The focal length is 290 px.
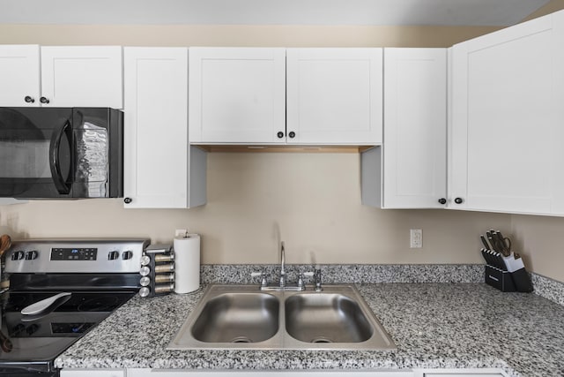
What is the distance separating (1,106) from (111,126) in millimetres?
588

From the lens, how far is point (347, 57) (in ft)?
4.89

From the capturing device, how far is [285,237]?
1809mm

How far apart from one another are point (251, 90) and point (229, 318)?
123cm

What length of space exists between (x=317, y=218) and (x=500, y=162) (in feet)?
3.16

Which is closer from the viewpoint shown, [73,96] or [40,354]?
[40,354]

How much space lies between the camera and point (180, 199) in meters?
1.50

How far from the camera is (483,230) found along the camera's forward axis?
1.82m

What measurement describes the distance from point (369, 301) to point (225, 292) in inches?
31.1

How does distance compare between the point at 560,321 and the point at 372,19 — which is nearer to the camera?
the point at 560,321

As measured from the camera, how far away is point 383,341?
1.14 m

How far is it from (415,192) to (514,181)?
1.33 ft

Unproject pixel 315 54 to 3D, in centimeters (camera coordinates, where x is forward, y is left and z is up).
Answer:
(149, -17, 69)

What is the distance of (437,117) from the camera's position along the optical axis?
1.50 m

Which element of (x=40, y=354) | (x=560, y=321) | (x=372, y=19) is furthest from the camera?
(x=372, y=19)

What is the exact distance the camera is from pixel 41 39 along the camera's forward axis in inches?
70.3

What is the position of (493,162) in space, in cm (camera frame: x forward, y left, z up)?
(135, -99, 12)

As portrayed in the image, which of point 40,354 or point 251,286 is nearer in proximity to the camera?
point 40,354

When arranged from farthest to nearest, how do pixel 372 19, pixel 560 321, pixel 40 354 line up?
pixel 372 19 > pixel 560 321 > pixel 40 354

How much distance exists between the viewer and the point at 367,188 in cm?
172

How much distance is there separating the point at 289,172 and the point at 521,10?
159 centimetres

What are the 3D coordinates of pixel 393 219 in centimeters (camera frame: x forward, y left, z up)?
(182, -70, -19)

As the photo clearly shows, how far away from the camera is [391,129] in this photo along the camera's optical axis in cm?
150
